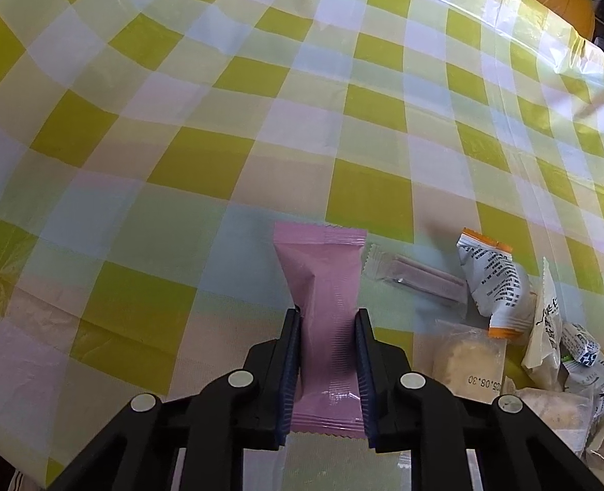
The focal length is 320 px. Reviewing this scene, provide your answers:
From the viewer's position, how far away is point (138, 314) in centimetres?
14.0

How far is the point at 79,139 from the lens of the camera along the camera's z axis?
0.598ft

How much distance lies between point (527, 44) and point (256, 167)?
477 mm

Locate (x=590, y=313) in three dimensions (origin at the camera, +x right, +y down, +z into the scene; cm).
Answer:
(24.3, 6.0, 18.3)

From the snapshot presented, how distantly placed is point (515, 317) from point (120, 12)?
37.9cm

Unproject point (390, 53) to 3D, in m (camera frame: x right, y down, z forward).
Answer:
(0.097, -0.221, 0.308)

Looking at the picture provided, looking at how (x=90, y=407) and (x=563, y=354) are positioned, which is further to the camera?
(x=563, y=354)

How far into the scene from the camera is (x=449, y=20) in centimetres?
32.3

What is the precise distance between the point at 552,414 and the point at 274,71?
1.092ft

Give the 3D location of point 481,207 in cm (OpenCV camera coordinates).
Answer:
(13.7, -2.9, 21.7)

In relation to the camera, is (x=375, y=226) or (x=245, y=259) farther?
(x=375, y=226)

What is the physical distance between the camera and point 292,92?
0.25 meters

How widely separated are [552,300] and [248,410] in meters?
0.17

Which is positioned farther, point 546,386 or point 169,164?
point 169,164

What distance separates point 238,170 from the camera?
195 mm

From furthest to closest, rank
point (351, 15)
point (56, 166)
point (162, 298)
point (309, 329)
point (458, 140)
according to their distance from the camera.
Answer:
point (351, 15), point (458, 140), point (56, 166), point (162, 298), point (309, 329)

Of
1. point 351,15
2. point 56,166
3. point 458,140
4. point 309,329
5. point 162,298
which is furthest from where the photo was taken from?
point 351,15

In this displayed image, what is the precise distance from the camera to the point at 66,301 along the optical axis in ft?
0.44

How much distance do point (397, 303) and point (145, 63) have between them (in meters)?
0.27

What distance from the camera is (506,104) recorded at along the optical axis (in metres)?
0.31

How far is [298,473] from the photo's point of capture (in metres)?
0.12

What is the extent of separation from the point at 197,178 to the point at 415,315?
0.15 metres

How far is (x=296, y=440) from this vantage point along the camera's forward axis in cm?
12.3
